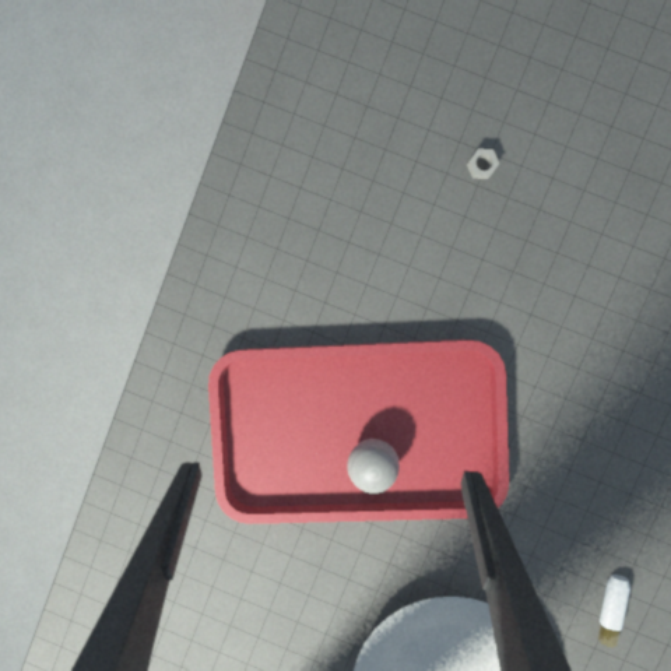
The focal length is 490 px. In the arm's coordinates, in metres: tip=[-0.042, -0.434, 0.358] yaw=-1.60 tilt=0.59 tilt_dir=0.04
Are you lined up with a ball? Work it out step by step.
Ball: at (373, 466)
Where the gripper would land: (351, 362)
Error right in the image ≈ 0.019 m
Error up in the image ≈ -0.070 m
Image right, in the arm's axes = (cos(yaw), sin(yaw)) = (cos(-1.60), sin(-1.60)) = (-0.029, -1.000)
Image up, in the arm's axes = (-sin(yaw), cos(yaw)) = (1.000, -0.029)
Move = error right × image right + error up × image up = 0.019 × (-0.029, -1.000) + (-0.070) × (1.000, -0.029) = (-0.071, -0.017) m
Target = tip + move = (-0.042, -0.434) + (-0.071, -0.017) = (-0.113, -0.451) m
Distance to move = √((-0.071)² + (-0.017)²) = 0.073 m
Lined up (within 0.02 m)? 0.073 ≥ 0.02, so no
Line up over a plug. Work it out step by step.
Plug: at (614, 610)
Where the gripper would land: (351, 362)
Error right in the image ≈ 0.212 m
Error up in the image ≈ -0.186 m
Image right, in the arm's axes = (cos(yaw), sin(yaw)) = (cos(-1.60), sin(-1.60)) = (-0.029, -1.000)
Image up, in the arm's axes = (-sin(yaw), cos(yaw)) = (1.000, -0.029)
Move = error right × image right + error up × image up = 0.212 × (-0.029, -1.000) + (-0.186) × (1.000, -0.029) = (-0.192, -0.207) m
Target = tip + move = (-0.042, -0.434) + (-0.192, -0.207) = (-0.234, -0.641) m
Distance to move = √((-0.192)² + (-0.207)²) = 0.282 m
Already lined up (within 0.02 m)? 0.282 ≥ 0.02, so no
